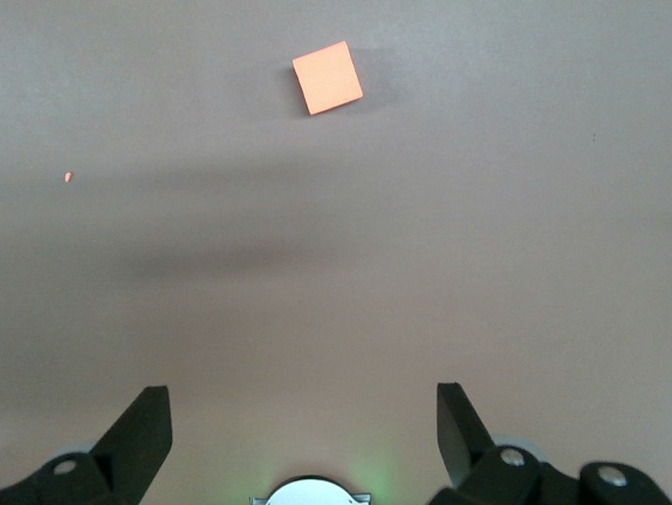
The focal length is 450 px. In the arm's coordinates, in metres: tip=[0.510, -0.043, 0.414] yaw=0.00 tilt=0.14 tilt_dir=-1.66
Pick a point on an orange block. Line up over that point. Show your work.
Orange block: pixel (327, 76)
Spot straight below the gripper: (325, 189)
Gap right in the picture ≈ 0.004 m
Gap up in the picture ≈ 0.130 m
Picture right, in the arm's axes = (cos(yaw), sin(yaw)) = (cos(0.00), sin(0.00)) = (1.000, 0.000)
Picture up, in the arm's axes = (-sin(yaw), cos(yaw)) = (0.000, 1.000)
Move = gap right × picture right + gap up × picture up = 0.004 × (1.000, 0.000) + 0.130 × (0.000, 1.000) = (0.004, 0.130) m
Target = tip + move = (0.510, -0.043) + (0.004, 0.130) = (0.514, 0.087) m
Distance to move = √(0.004² + 0.130²) = 0.130 m
Lined up before moving (within 0.02 m)? 0.130 ≥ 0.02, so no
